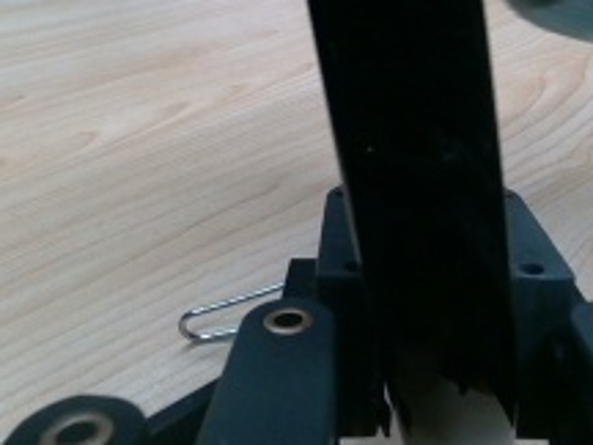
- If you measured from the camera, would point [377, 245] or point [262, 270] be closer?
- That's point [377, 245].
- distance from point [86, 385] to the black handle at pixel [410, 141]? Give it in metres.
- Straight line: 0.162 metres.
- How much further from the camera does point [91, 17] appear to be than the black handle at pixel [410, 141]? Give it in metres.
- 0.370 metres behind.
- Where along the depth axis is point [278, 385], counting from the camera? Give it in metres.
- It's about 0.064 metres away.
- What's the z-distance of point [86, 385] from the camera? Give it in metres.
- That's 0.192 metres.
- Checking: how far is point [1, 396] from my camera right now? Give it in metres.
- Roughly 0.191 metres from the viewpoint.
